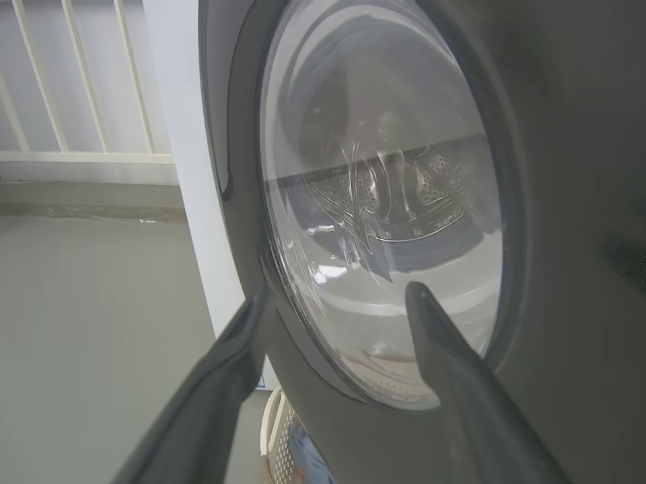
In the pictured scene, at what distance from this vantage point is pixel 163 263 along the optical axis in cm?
104.0

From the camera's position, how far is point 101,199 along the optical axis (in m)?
1.347

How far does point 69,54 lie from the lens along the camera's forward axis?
1.163 metres

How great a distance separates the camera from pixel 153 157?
133.0 centimetres

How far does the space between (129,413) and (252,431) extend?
0.760ft

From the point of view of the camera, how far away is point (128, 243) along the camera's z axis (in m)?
1.152

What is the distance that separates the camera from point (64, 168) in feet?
4.768

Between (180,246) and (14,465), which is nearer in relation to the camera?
(14,465)

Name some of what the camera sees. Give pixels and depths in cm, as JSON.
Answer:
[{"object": "white railing", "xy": [42, 82], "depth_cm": 120.2}, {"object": "step", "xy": [67, 202], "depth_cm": 132.0}]

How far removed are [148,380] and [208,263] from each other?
1.138 ft

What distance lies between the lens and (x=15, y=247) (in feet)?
3.695

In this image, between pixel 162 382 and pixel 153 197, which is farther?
pixel 153 197

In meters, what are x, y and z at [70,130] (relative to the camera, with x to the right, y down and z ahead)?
(-0.963, -0.425, 1.305)

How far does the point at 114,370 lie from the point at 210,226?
455mm

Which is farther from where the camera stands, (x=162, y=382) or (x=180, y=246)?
(x=180, y=246)

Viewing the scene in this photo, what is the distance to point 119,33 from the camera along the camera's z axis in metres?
1.123

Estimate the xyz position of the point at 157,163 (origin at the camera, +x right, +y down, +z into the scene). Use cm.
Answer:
(-64.8, -30.9, 134.1)

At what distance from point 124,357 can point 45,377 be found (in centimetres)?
14.4
